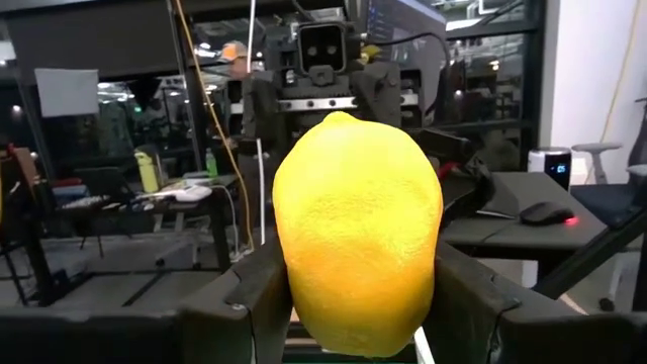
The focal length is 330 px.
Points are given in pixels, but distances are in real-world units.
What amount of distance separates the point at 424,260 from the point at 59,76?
10.161ft

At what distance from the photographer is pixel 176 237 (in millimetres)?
2742

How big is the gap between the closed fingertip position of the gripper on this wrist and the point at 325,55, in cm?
24.4

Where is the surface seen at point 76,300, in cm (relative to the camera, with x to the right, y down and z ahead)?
(-159.4, 74.2, 206.4)

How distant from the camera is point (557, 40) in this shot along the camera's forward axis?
7.533 feet

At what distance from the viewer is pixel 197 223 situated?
2605mm

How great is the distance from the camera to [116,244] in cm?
279.6

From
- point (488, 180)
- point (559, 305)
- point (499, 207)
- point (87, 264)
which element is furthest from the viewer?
point (87, 264)

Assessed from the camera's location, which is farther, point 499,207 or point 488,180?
point 499,207

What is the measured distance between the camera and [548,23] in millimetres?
2379

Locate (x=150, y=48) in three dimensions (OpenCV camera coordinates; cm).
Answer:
(-136.9, -106.1, 252.1)

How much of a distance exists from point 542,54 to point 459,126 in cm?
78.4

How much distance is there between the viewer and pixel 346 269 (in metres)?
0.075

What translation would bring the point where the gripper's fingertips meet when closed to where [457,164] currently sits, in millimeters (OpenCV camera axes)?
(199, -51, 412)

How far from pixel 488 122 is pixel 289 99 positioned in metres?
2.909

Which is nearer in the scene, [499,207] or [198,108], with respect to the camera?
[499,207]

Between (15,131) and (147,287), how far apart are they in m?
1.828

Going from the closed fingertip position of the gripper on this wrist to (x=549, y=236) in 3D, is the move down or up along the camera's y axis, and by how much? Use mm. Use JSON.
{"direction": "down", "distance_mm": 84}

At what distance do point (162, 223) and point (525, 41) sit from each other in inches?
129.35

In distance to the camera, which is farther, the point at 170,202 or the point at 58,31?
the point at 58,31

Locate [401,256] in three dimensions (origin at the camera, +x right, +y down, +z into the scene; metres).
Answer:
(0.017, 0.016, 0.073)

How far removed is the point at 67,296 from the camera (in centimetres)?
212.4

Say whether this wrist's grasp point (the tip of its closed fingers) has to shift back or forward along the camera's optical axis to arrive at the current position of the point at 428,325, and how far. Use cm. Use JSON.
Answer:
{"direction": "back", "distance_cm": 2.2}

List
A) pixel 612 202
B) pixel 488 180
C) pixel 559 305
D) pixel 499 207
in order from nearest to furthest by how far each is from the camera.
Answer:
pixel 559 305 < pixel 488 180 < pixel 499 207 < pixel 612 202

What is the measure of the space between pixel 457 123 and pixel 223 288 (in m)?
3.030

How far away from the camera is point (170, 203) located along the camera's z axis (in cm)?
167.0

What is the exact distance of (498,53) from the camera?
266.1cm
